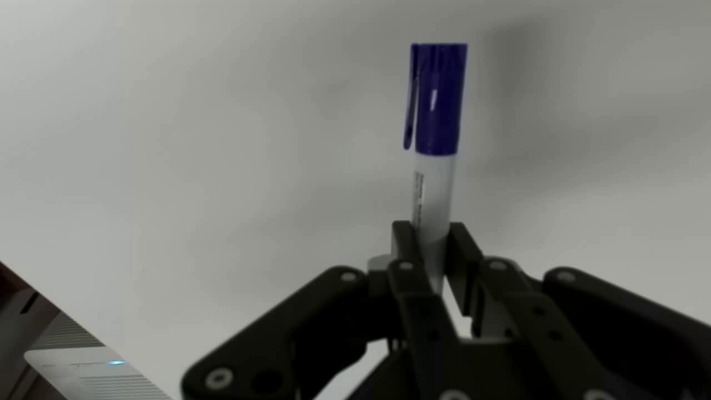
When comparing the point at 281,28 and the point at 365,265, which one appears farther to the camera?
the point at 365,265

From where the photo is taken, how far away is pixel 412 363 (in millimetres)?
80

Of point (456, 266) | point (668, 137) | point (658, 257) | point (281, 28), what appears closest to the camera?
point (456, 266)

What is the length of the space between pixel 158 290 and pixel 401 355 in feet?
0.858

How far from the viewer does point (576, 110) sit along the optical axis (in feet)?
0.672

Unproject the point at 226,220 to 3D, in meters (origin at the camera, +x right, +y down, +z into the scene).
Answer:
(-0.083, 0.012, 0.258)

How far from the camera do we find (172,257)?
10.97 inches

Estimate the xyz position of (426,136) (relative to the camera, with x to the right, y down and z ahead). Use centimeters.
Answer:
(2.4, -2.3, 14.3)

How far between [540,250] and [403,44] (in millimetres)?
156

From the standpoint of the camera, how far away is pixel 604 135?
0.212 metres

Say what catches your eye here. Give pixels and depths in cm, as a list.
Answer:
- marker [437, 105]: 13.7 cm

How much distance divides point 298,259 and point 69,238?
152 millimetres

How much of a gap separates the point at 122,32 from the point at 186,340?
0.784 ft

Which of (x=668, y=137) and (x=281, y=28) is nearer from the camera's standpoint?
(x=281, y=28)

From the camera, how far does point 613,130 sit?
21.0 centimetres

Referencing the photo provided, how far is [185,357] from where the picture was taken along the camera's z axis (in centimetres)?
34.5

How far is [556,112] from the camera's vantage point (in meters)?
0.206

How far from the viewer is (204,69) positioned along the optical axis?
0.202 m
